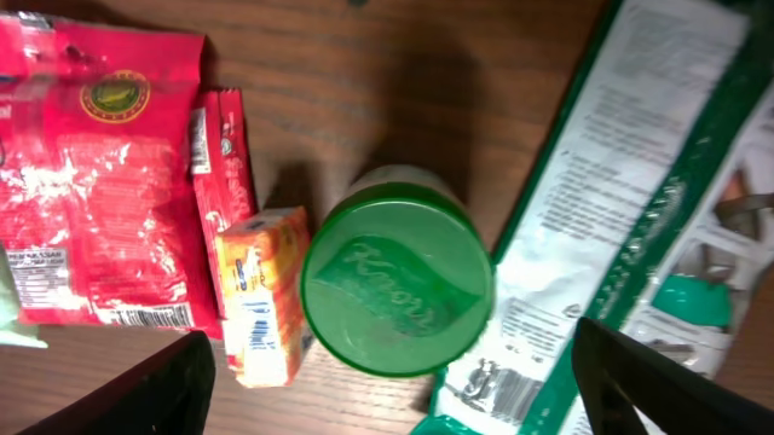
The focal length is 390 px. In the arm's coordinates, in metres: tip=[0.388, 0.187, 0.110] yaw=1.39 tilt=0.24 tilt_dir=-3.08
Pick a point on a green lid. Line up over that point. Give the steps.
Green lid: at (397, 285)
Going straight down, the gripper lands at: (389, 299)
Offset right in the picture ≈ 0.002 m
Offset up in the picture ≈ 0.005 m
Picture right, in the arm's axes = (cos(yaw), sin(yaw)) = (cos(1.39), sin(1.39)) = (0.180, 0.984)
Picture up, in the arm's axes = (-sin(yaw), cos(yaw)) = (-0.984, 0.180)
Move = offset right × picture right + offset up × picture up = 0.002 × (0.180, 0.984) + 0.005 × (-0.984, 0.180) = (-0.005, 0.003) m
Goal = tip + move = (0.388, 0.187) + (-0.005, 0.003) = (0.383, 0.190) m
Distance to move = √((-0.005)² + 0.003²) = 0.006 m
Lined up already (within 0.02 m)? 0.006 < 0.02, so yes
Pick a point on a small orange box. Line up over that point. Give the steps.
Small orange box: at (260, 293)
Going straight down, the gripper lands at: (389, 299)
Offset right in the picture ≈ -0.057 m
Offset up in the picture ≈ -0.012 m
Picture right, in the arm's axes = (cos(yaw), sin(yaw)) = (cos(1.39), sin(1.39)) = (0.180, 0.984)
Picture up, in the arm's axes = (-sin(yaw), cos(yaw)) = (-0.984, 0.180)
Move = offset right × picture right + offset up × picture up = -0.057 × (0.180, 0.984) + (-0.012) × (-0.984, 0.180) = (0.002, -0.058) m
Goal = tip + move = (0.388, 0.187) + (0.002, -0.058) = (0.390, 0.129) m
Distance to move = √(0.002² + (-0.058)²) = 0.058 m
Lined up already (within 0.02 m)? 0.058 ≥ 0.02, so no
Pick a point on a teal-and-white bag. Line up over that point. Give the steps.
Teal-and-white bag: at (628, 230)
Going straight down, the gripper lands at: (389, 299)
Offset right in the picture ≈ 0.113 m
Offset up in the picture ≈ 0.010 m
Picture right, in the arm's axes = (cos(yaw), sin(yaw)) = (cos(1.39), sin(1.39)) = (0.180, 0.984)
Picture up, in the arm's axes = (-sin(yaw), cos(yaw)) = (-0.984, 0.180)
Move = offset right × picture right + offset up × picture up = 0.113 × (0.180, 0.984) + 0.010 × (-0.984, 0.180) = (0.011, 0.113) m
Goal = tip + move = (0.388, 0.187) + (0.011, 0.113) = (0.399, 0.300) m
Distance to move = √(0.011² + 0.113²) = 0.114 m
Lined up already (within 0.02 m)? 0.114 ≥ 0.02, so no
